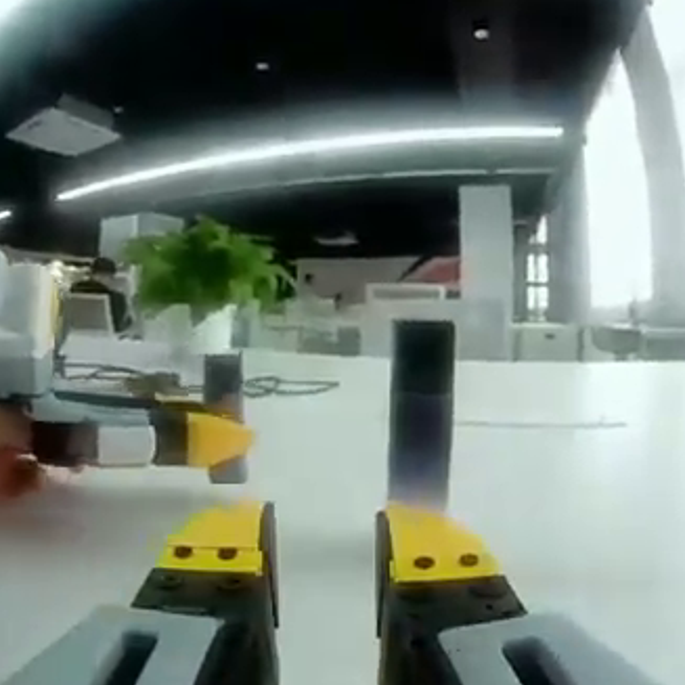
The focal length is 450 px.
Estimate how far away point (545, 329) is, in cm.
254.9
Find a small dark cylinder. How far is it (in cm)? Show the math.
Position in the image: (422, 344)
Edges: (389, 413), (452, 415)
Apparent span = sqrt((452 - 389)^2 + (415 - 413)^2) = 63 px
Physical span: about 3.0 cm
Depth = focal length * physical span / apparent span = 450 * 3.0 / 63 = 21.4 cm
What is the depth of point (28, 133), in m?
2.96
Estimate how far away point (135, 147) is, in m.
3.81
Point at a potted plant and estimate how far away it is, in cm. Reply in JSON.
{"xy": [204, 271], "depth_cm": 84.5}
